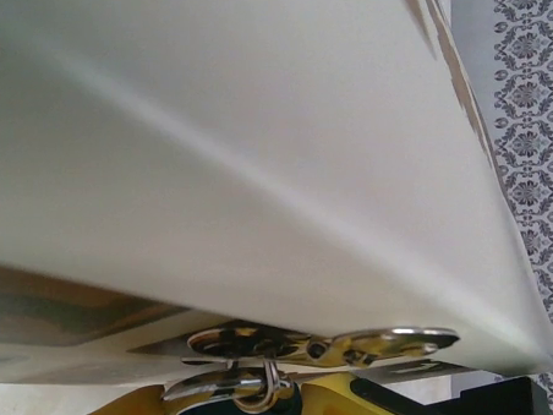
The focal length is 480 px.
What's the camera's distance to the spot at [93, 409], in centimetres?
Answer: 16.1 centimetres
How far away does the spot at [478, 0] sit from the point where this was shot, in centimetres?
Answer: 65.9 centimetres
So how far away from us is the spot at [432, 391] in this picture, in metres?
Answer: 0.500 metres
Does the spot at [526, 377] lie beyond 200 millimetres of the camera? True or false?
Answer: false
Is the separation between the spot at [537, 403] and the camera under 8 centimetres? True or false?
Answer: false
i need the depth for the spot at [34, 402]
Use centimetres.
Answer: 14.3 centimetres
